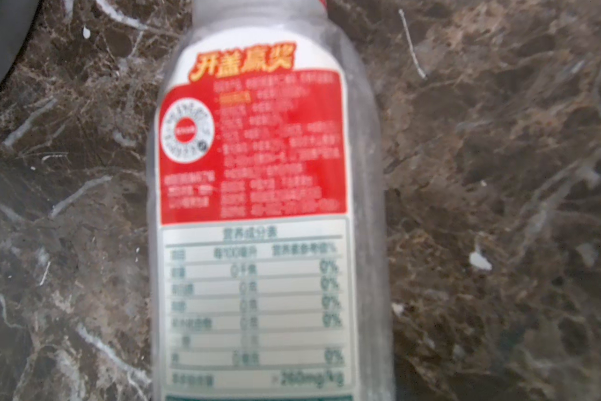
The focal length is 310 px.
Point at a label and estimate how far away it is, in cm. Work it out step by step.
Position in the image: (257, 364)
Edge pixels: (158, 265), (353, 256)
Span in pixels = sqrt((353 - 158)^2 + (265 - 256)^2) = 195 px
Actual span ≈ 4.0 cm
Depth = focal length * actual span / span in pixels = 310 * 4.0 / 195 = 6.4 cm
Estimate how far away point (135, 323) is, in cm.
14.4
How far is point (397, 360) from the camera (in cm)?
11.2
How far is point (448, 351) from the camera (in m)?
0.11
